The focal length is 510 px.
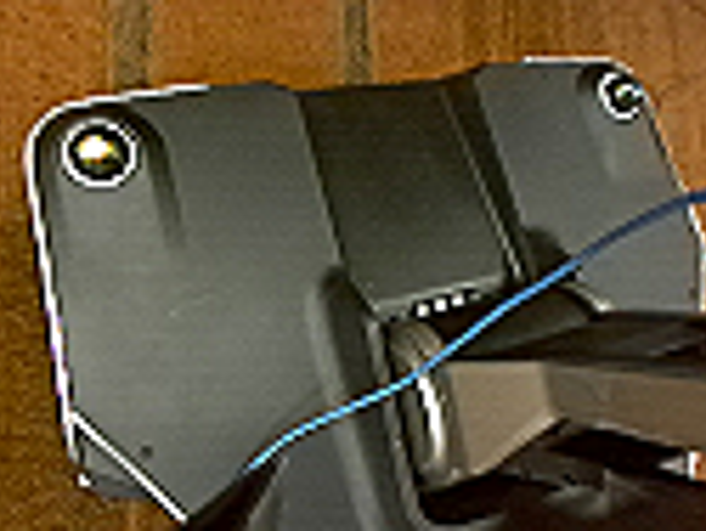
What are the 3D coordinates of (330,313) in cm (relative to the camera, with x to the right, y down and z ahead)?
(-1.8, 3.9, 41.6)

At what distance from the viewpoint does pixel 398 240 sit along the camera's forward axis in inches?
19.24

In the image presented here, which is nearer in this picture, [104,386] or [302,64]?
[104,386]

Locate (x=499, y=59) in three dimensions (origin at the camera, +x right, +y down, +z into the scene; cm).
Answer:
(25.4, -35.7, 88.3)

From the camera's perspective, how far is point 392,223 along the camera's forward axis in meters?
0.493

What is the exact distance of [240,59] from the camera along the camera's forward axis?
74.1 cm

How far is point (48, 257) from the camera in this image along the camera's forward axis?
387 mm

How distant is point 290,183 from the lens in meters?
0.445

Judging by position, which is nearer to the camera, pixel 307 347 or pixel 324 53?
pixel 307 347

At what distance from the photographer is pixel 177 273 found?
0.408 meters

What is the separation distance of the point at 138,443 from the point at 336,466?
5.79 inches

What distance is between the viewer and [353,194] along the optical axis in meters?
0.492

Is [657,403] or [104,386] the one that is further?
[104,386]

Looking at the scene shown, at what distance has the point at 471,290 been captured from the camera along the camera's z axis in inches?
19.58

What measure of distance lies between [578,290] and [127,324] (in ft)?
1.159

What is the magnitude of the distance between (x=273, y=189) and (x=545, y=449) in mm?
288

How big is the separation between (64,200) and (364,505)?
0.326 meters

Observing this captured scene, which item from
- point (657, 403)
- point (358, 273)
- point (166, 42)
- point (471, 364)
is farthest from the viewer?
point (166, 42)

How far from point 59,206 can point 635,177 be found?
0.564 meters

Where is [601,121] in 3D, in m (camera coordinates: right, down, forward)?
(0.274, -0.159, 0.561)

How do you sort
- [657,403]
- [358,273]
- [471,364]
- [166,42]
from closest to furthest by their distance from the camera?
[657,403] → [471,364] → [358,273] → [166,42]

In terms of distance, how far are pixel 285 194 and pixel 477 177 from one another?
0.691 ft

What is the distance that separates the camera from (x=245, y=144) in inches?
17.50
